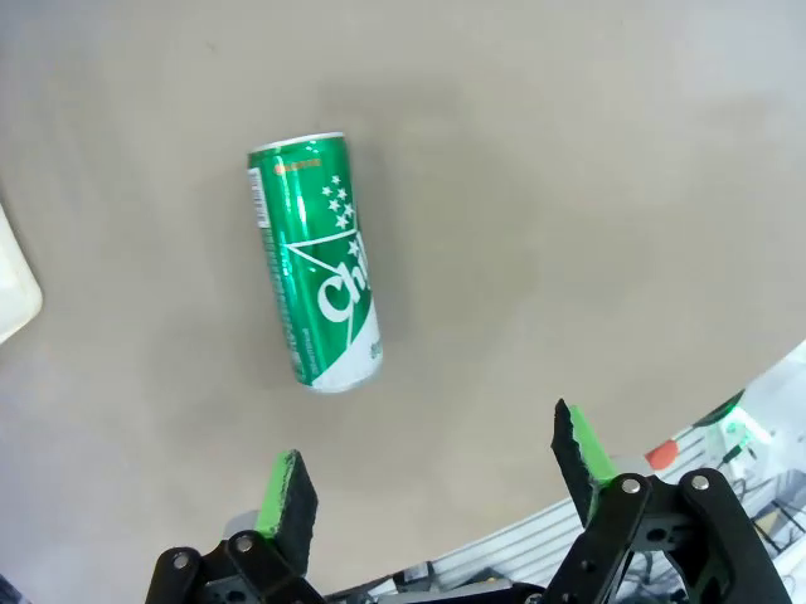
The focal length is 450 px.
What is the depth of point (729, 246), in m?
0.300
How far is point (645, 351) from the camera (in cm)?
32.0
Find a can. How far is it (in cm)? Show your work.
Pixel: (315, 279)
Endpoints: (271, 273), (366, 255)
Apparent size = √((366 - 271)² + (273 - 255)²) = 97 px
True size ≈ 4.9 cm
Depth = focal length · true size / apparent size = 450 · 4.9 / 97 = 22.7 cm
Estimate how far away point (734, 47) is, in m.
0.244
